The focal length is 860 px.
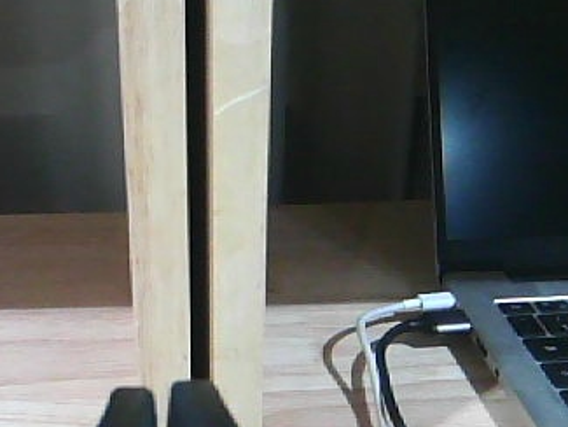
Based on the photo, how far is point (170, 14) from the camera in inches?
9.00

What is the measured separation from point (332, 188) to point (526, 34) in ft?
0.708

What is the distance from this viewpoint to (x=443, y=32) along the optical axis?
1.595ft

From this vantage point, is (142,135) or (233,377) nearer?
(142,135)

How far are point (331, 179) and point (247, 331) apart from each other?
0.397 m

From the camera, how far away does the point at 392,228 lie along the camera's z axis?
0.565 meters

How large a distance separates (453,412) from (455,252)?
0.109 meters

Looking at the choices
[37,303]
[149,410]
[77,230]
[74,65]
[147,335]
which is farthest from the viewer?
[74,65]

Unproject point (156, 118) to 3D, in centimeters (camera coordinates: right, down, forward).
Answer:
(-3.5, -2.7, 24.0)

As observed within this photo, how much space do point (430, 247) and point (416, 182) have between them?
0.458 feet

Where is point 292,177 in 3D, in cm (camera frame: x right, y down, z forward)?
(0.6, -2.7, 65.7)

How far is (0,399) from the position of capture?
384 millimetres

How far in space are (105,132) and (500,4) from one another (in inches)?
11.95

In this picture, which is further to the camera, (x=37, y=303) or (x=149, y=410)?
(x=37, y=303)

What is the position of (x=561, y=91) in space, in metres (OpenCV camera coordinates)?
(0.146, -0.065, 0.494)

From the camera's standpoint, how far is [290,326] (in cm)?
45.4

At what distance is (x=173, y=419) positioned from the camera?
10.3cm

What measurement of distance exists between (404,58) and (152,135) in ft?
1.391

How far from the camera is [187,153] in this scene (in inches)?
9.88

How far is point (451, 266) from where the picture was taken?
482 millimetres

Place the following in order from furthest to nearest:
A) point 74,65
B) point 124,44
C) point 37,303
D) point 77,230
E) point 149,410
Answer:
point 74,65
point 77,230
point 37,303
point 124,44
point 149,410

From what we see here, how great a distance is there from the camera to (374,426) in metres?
0.383

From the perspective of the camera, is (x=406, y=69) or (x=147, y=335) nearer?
(x=147, y=335)
